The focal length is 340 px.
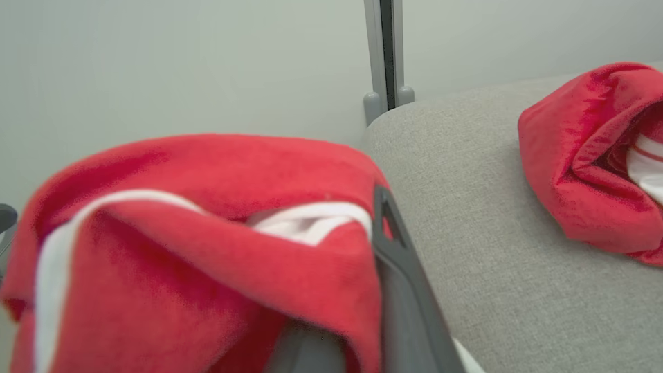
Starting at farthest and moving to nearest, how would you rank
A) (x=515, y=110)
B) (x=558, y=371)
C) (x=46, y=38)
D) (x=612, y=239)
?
(x=46, y=38)
(x=515, y=110)
(x=612, y=239)
(x=558, y=371)

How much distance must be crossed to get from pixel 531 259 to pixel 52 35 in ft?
2.74

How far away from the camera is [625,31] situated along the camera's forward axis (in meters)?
0.70

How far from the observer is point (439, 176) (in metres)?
0.34

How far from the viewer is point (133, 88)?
0.71 meters

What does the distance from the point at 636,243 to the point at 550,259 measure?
55 mm

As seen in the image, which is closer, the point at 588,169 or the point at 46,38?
the point at 588,169

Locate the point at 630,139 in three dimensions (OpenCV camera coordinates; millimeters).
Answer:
(201, -32, 202)

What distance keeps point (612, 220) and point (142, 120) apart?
82.8 centimetres

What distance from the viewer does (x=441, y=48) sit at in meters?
0.71

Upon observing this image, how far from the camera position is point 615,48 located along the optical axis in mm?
732

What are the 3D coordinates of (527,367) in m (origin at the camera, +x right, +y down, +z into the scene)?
(0.119, 0.111, 0.193)

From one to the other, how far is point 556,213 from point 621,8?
79.4 centimetres

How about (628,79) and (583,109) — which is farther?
(583,109)

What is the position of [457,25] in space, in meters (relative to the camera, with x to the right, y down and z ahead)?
(0.266, -0.344, 0.684)

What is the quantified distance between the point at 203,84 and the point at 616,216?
2.385 ft

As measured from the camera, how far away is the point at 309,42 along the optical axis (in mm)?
686

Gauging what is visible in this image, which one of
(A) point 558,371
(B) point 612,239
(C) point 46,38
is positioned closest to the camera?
(A) point 558,371

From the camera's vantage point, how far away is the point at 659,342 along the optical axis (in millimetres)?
178

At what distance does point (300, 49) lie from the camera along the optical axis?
694mm

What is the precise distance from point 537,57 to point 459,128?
536mm

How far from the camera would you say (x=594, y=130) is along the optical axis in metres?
0.21

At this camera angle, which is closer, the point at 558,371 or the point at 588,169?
the point at 558,371
